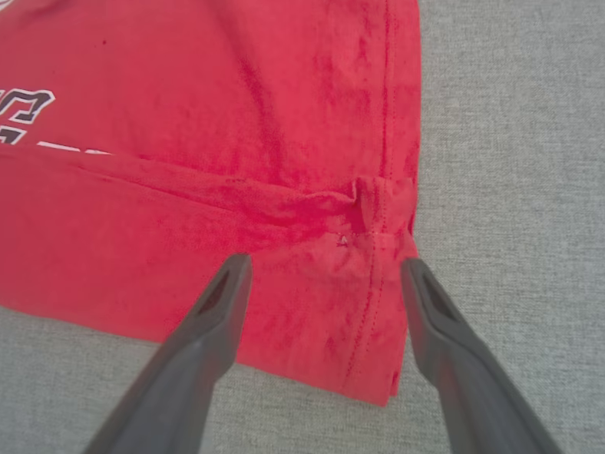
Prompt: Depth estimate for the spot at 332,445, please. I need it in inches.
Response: About 6.2 in

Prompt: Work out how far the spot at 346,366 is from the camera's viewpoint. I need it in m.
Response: About 0.153 m

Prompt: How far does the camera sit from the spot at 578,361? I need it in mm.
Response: About 144 mm

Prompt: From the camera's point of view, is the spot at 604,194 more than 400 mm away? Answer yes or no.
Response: No

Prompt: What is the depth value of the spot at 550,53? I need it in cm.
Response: About 17.9 cm

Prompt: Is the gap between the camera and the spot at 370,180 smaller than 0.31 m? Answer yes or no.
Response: Yes

